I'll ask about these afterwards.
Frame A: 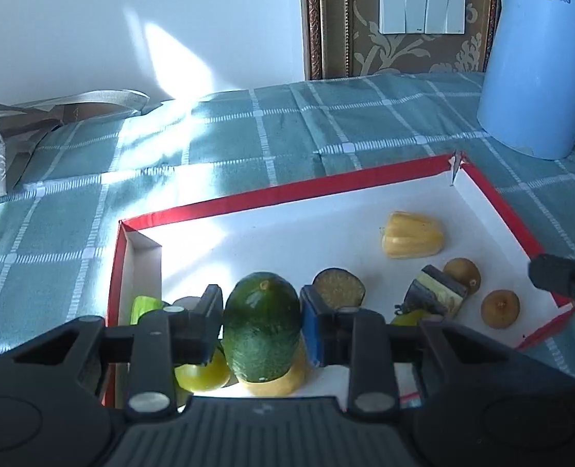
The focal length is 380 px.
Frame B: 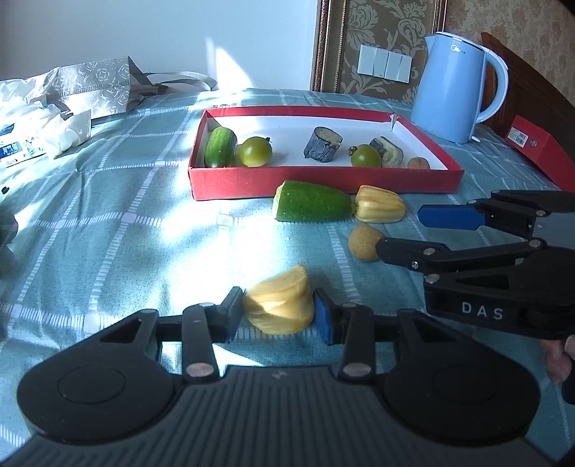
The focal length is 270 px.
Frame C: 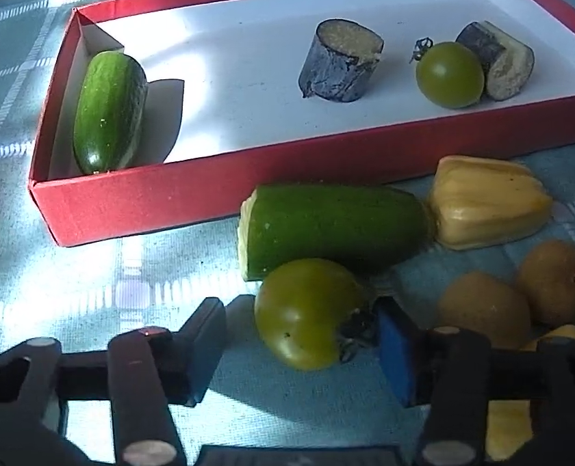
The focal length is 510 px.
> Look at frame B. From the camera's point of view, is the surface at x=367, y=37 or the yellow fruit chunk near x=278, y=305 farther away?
surface at x=367, y=37
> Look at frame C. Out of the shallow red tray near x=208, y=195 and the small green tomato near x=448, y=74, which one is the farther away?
small green tomato
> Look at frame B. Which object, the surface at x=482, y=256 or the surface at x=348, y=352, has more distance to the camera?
surface at x=482, y=256
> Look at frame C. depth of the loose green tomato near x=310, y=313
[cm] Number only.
13.8
